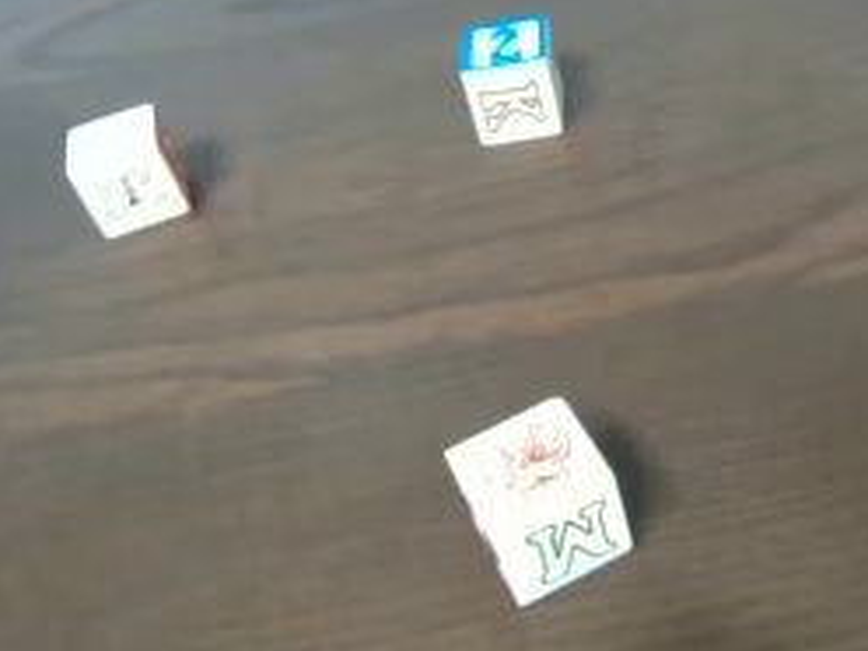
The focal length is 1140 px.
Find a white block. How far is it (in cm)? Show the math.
Pixel: (124, 173)
Opposite edges: (105, 116), (142, 229)
Size in pixels = sqrt((142 - 105)^2 + (229 - 116)^2) = 119 px
Actual size: about 3.9 cm
Distance = focal length * actual size / size in pixels = 1140 * 3.9 / 119 = 37.4 cm
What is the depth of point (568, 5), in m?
0.45
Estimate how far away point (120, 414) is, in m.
0.33
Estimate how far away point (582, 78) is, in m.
0.41
